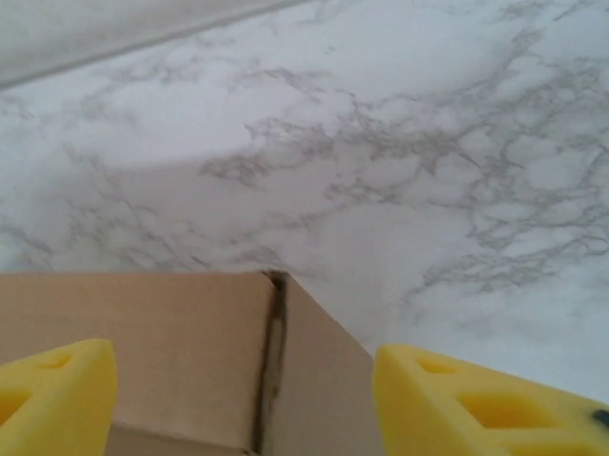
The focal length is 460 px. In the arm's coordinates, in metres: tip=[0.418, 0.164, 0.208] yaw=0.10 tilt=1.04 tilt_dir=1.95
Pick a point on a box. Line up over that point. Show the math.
Box: at (238, 373)
Going straight down, the gripper lands at: (406, 429)
Offset right in the image ≈ -0.020 m
Offset up in the image ≈ 0.006 m
Image right, in the arm's axes = (cos(yaw), sin(yaw)) = (cos(0.10), sin(0.10)) = (0.995, 0.100)
Image up, in the arm's axes = (-sin(yaw), cos(yaw)) = (-0.100, 0.995)
Move = offset right × image right + offset up × image up = -0.020 × (0.995, 0.100) + 0.006 × (-0.100, 0.995) = (-0.021, 0.004) m
Goal = tip + move = (0.418, 0.164) + (-0.021, 0.004) = (0.397, 0.168) m
Length of the move = √((-0.021)² + 0.004²) = 0.021 m
Lined up to begin with (within 0.02 m)? 0.021 ≥ 0.02, so no
